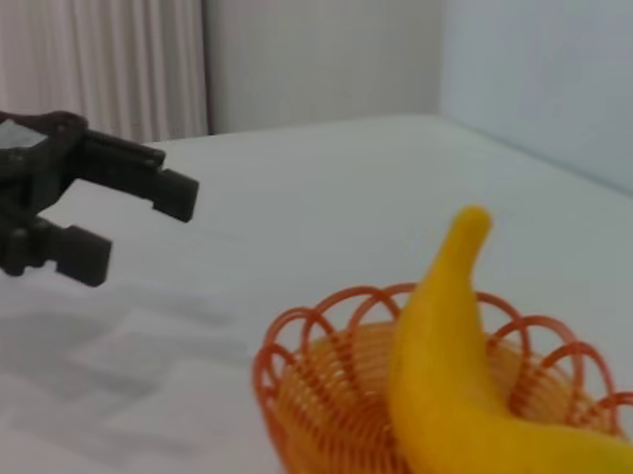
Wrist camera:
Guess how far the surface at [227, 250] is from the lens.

0.588 meters.

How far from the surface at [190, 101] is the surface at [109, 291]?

1.076 meters.

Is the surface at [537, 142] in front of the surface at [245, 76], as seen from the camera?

Yes.

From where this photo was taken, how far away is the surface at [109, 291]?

0.535 meters.

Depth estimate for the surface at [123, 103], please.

1.541 meters.

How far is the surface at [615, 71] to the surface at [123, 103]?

1.000 meters.

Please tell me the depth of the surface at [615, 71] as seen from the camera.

0.681 meters.

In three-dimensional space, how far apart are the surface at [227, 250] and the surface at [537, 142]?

0.304 meters.

